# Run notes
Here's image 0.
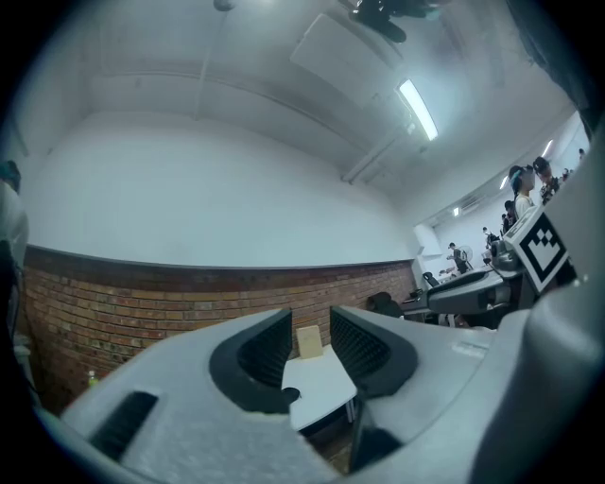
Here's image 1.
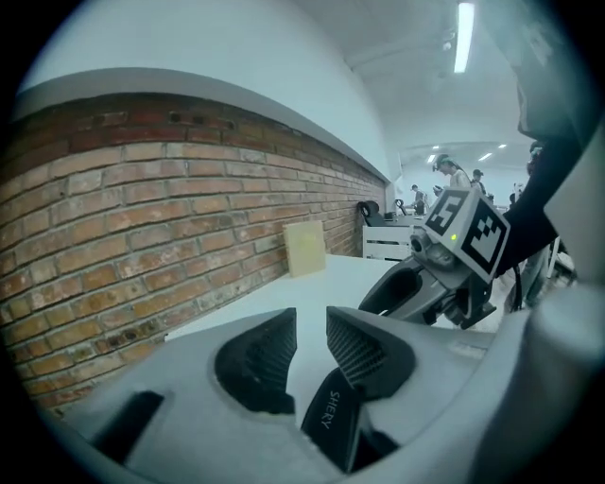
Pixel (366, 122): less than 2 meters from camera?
Yes
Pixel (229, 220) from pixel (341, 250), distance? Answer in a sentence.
They're about 0.84 meters apart.
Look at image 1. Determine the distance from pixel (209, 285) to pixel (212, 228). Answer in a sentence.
My estimate is 0.18 meters.
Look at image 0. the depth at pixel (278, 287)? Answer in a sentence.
Pixel (278, 287) sits about 1.07 meters away.
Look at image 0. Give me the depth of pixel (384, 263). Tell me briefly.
Depth: 2.05 meters.
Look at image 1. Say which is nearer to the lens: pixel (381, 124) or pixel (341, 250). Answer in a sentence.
Pixel (341, 250) is closest.
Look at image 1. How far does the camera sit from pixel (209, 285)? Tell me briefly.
Depth: 0.39 meters.
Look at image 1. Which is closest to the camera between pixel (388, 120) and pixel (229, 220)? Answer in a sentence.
Pixel (229, 220) is the nearer one.
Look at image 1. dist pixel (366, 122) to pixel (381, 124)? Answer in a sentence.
It comes to 1.49 meters.
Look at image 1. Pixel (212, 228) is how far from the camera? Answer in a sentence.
It's roughly 0.40 meters from the lens.
